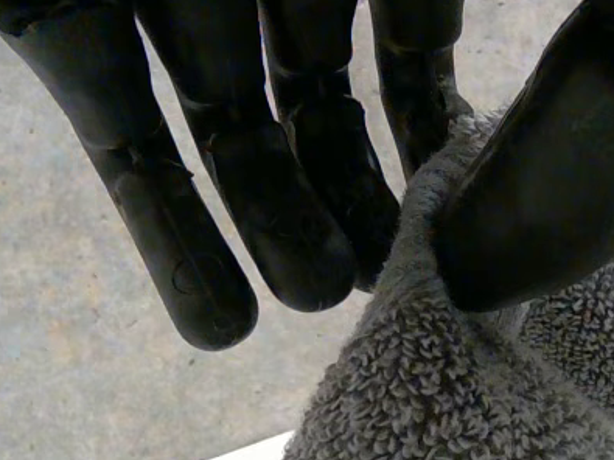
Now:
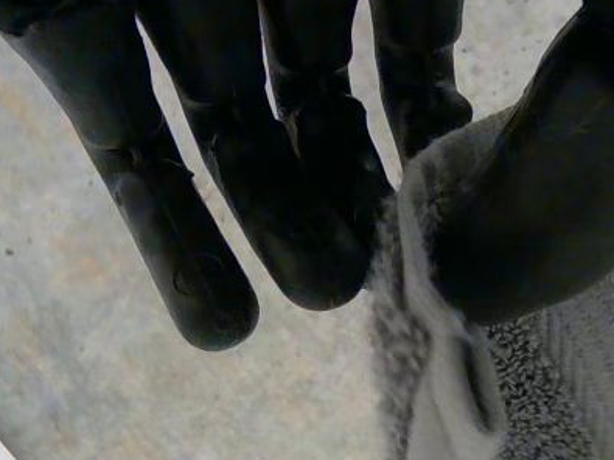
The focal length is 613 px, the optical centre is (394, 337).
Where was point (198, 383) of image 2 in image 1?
out of view
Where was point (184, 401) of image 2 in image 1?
out of view
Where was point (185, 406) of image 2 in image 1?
out of view
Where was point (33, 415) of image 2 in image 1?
out of view
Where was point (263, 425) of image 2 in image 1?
[15, 342]
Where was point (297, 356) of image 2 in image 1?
[92, 277]
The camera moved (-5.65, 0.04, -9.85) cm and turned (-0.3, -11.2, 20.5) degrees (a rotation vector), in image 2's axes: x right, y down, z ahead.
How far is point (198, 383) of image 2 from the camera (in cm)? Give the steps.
Same point in image 1: out of view, so can't triangulate
Depth ≈ 66.9 cm
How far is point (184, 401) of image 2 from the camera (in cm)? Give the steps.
Same point in image 1: out of view, so can't triangulate
Depth ≈ 66.5 cm
